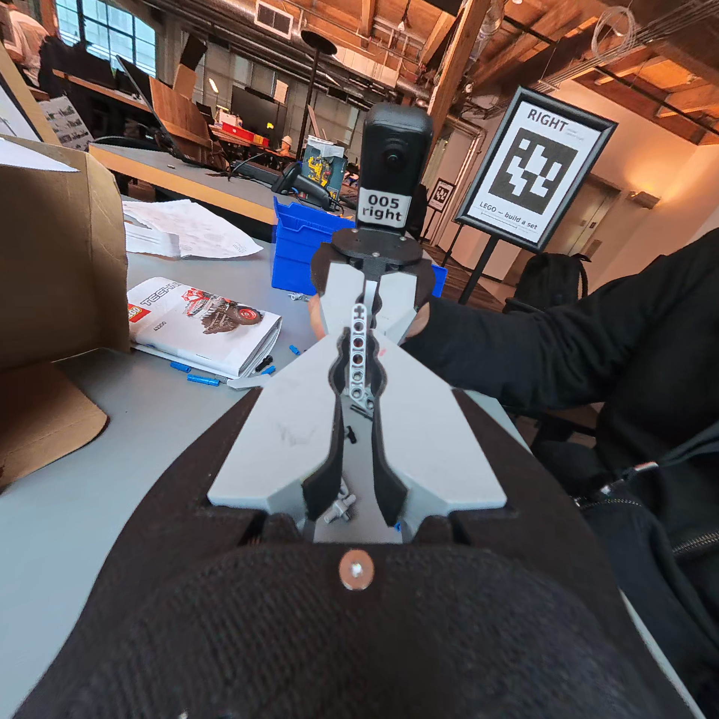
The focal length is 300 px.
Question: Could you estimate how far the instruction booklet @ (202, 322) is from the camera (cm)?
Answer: roughly 27.8 cm

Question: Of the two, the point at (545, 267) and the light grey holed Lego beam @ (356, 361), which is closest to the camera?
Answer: the light grey holed Lego beam @ (356, 361)

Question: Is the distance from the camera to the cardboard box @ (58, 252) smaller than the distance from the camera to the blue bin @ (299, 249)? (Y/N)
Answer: Y

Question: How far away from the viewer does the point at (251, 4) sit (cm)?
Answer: roughly 470.6 cm

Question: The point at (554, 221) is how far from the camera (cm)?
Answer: roughly 77.5 cm

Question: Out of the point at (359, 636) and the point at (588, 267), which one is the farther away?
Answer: the point at (588, 267)

